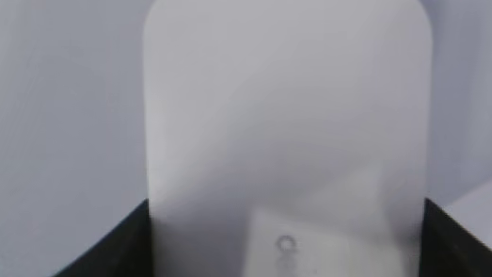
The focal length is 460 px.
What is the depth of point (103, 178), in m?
0.14
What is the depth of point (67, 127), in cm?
13.5
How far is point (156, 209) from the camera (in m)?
0.10
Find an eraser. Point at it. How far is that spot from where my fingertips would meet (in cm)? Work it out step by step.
Where the fingertips would meet: at (284, 224), depth: about 12.1 cm
Eraser: at (287, 135), depth: about 9.7 cm
Forward = object depth - fingertip depth = 9.7 - 12.1 = -2.4 cm
Right of the fingertips: about 0.1 cm
Down from the fingertips: about -2.4 cm
Distance = sqrt(forward^2 + right^2 + down^2) = sqrt((-2.4)^2 + 0.1^2 + (-2.4)^2) = 3.4 cm
